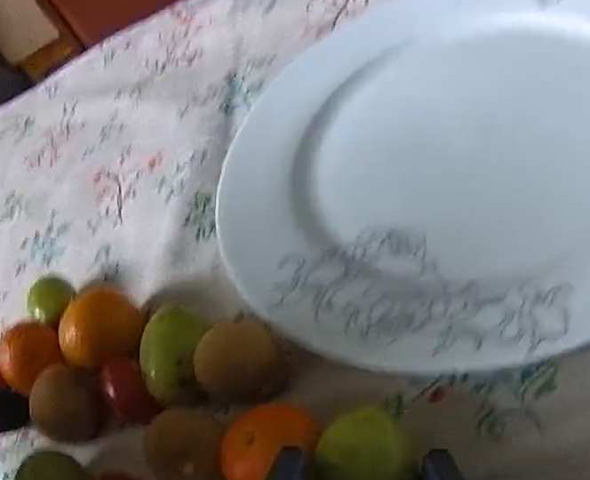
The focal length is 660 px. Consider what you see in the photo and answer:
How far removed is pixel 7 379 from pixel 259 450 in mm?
132

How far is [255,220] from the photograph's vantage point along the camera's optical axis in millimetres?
246

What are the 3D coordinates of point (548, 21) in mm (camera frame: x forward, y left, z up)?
(256, -105, 95)

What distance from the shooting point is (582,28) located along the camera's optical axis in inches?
9.64

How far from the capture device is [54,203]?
14.01 inches

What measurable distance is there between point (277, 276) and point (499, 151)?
0.295 ft

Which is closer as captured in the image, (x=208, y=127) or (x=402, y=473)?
(x=402, y=473)

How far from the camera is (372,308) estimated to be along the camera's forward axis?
0.199 meters

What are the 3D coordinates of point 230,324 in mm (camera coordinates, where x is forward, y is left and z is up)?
(206, 20, -26)

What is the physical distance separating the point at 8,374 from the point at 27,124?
0.250m

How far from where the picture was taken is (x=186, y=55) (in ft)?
1.268

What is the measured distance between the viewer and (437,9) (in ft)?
0.940

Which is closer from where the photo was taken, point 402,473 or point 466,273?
point 402,473

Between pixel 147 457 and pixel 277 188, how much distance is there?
0.377ft

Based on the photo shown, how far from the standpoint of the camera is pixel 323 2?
13.57 inches

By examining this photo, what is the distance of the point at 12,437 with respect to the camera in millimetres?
253

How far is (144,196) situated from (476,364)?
195 mm

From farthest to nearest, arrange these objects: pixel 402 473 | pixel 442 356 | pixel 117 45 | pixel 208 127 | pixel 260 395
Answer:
pixel 117 45 > pixel 208 127 > pixel 260 395 > pixel 442 356 > pixel 402 473

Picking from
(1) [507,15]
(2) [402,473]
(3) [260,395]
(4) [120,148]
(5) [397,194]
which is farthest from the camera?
(4) [120,148]

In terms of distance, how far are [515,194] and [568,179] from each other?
19 millimetres

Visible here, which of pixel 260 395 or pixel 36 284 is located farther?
pixel 36 284

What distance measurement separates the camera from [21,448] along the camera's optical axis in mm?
245

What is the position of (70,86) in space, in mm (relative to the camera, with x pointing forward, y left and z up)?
(435, 156, 108)
